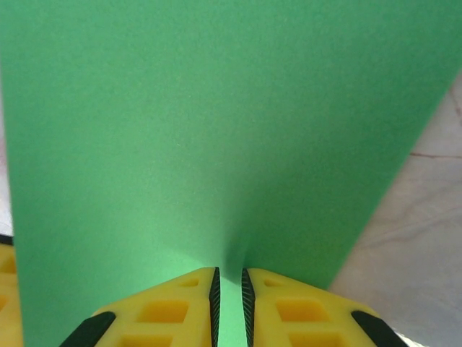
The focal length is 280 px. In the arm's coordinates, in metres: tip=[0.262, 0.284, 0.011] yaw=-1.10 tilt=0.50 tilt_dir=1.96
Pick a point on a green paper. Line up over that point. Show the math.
Green paper: at (186, 135)
Where the gripper would land: (232, 281)
Offset right in the image ≈ -0.014 m
Offset up in the image ≈ 0.048 m
Image right, in the arm's axes = (cos(yaw), sin(yaw)) = (cos(-1.10), sin(-1.10)) = (0.454, -0.891)
Image up, in the arm's axes = (-sin(yaw), cos(yaw)) = (0.891, 0.454)
Move = offset right × image right + offset up × image up = -0.014 × (0.454, -0.891) + 0.048 × (0.891, 0.454) = (0.036, 0.034) m
Goal = tip + move = (0.262, 0.284) + (0.036, 0.034) = (0.298, 0.318) m
Distance to move = √(0.036² + 0.034²) = 0.050 m
Lined up before the move (within 0.02 m)? 0.050 ≥ 0.02, so no
